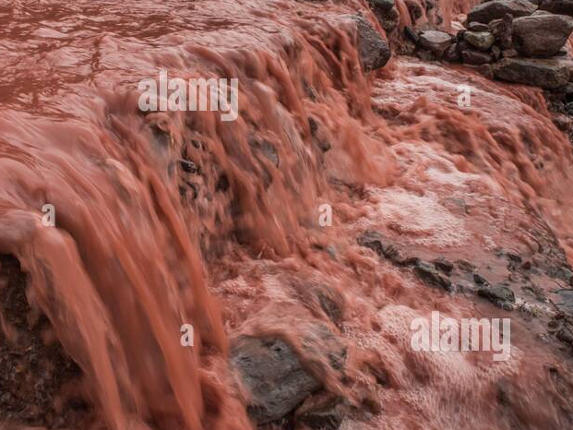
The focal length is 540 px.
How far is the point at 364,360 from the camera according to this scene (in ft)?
10.4

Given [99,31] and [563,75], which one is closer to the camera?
[99,31]

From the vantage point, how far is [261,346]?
2899 mm

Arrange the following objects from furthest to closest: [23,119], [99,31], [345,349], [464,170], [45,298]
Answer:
[464,170] → [99,31] → [345,349] → [23,119] → [45,298]

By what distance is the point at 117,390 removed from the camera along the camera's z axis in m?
2.30

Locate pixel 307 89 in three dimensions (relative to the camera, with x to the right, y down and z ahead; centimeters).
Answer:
(18, -120, 511)

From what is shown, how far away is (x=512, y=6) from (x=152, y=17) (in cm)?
572

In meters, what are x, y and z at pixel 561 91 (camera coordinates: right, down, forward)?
(3.34, -1.59, 7.28)

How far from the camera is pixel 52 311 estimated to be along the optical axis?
210 centimetres

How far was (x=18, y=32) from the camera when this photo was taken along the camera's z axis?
3.82 meters

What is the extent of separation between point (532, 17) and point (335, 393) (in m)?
6.59

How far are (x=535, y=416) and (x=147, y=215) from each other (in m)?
2.26

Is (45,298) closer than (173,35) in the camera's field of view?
Yes

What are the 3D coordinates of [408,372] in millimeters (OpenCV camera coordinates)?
(617, 824, 3230)

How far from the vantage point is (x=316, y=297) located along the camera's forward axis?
11.3 feet

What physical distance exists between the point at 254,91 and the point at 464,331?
7.24ft

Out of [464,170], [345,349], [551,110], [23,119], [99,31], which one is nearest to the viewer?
[23,119]

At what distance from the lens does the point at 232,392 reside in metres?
2.68

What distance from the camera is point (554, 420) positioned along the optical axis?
3249mm

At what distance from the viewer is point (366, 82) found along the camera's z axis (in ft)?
20.0

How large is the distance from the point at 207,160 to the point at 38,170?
135cm

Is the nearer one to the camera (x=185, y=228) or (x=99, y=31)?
(x=185, y=228)

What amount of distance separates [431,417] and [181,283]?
1429 mm
